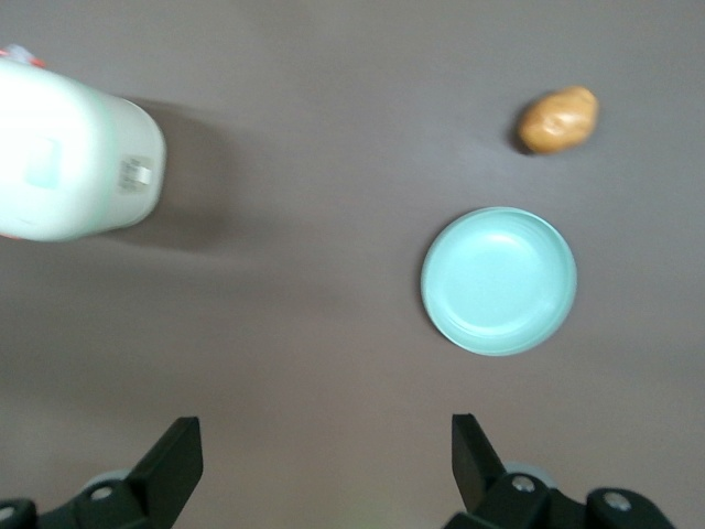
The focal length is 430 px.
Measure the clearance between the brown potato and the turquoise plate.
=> about 72 mm
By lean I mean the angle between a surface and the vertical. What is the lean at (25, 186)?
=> about 82°
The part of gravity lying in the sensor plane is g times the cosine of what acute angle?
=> about 79°
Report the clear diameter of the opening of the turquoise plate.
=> about 184 mm
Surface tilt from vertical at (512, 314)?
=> about 89°
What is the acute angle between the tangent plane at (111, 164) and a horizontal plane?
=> about 89°
